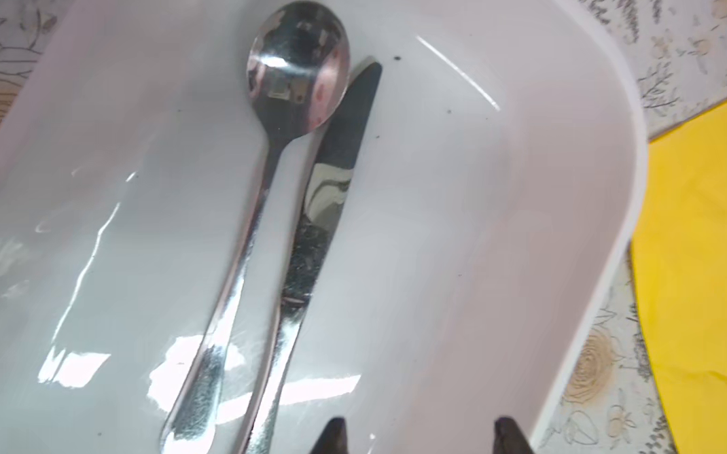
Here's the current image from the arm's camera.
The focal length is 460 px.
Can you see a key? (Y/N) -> N.
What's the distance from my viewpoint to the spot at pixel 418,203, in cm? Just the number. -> 19.4
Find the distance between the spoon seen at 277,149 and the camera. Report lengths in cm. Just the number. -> 17.5
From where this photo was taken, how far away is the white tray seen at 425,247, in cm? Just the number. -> 19.9
